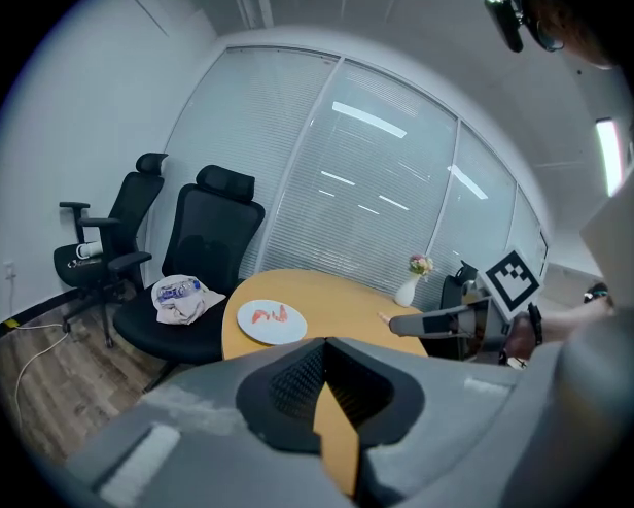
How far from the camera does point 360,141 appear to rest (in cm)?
85.0

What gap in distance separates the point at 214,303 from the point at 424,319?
880 millimetres

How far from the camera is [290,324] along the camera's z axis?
0.331 m

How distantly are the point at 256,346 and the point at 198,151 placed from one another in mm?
1281

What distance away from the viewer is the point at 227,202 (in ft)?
2.584

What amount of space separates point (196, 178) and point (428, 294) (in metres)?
1.751

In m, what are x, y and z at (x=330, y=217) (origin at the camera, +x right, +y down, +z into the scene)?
(0.085, -0.222, 0.939)

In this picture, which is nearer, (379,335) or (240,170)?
(379,335)

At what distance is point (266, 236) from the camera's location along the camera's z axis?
0.936 metres

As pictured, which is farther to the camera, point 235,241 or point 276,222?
point 276,222

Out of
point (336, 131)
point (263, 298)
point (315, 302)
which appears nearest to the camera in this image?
point (263, 298)

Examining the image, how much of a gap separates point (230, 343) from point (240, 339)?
0.071 ft

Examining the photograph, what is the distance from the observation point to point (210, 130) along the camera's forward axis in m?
0.795

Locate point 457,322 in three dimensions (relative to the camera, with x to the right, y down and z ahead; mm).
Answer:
(162, 78, 134)

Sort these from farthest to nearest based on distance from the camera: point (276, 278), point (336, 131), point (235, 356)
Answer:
point (336, 131) → point (276, 278) → point (235, 356)

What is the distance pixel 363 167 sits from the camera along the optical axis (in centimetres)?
88.2

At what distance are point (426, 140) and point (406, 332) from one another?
1325 millimetres

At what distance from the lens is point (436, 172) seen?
879 millimetres

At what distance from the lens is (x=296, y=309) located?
0.416 metres

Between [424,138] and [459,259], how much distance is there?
970 millimetres

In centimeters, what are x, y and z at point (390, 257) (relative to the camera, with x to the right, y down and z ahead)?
(49.5, 2.0, 98.5)

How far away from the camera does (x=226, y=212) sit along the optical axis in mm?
788

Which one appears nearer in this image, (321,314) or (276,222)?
(321,314)
